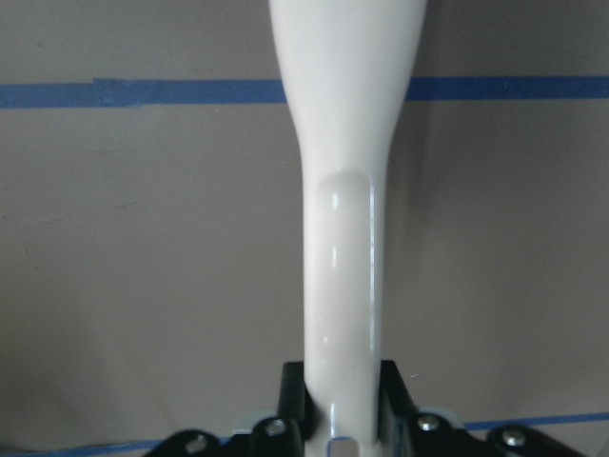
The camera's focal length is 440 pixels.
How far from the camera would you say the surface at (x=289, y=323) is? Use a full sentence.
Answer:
Looking through the camera, the surface at (x=289, y=323) is about 0.254m away.
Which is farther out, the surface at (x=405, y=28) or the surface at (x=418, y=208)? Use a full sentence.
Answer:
Between the surface at (x=405, y=28) and the surface at (x=418, y=208), the more distant from the lens is the surface at (x=418, y=208).
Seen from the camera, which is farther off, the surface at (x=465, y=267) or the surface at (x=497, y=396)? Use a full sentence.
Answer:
Of the surface at (x=465, y=267) and the surface at (x=497, y=396), the more distant from the viewpoint is the surface at (x=497, y=396).
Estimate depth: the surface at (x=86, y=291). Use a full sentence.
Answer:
The camera is separated from the surface at (x=86, y=291) by 0.231m.
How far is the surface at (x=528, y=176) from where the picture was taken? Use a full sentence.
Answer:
The picture puts the surface at (x=528, y=176) at a depth of 0.215m.
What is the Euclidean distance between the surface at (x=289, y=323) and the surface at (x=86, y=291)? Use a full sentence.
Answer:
The direct distance between the surface at (x=289, y=323) and the surface at (x=86, y=291) works out to 0.111m.
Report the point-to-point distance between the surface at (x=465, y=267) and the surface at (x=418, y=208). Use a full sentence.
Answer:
Taking depth into account, the surface at (x=465, y=267) and the surface at (x=418, y=208) are 0.050m apart.
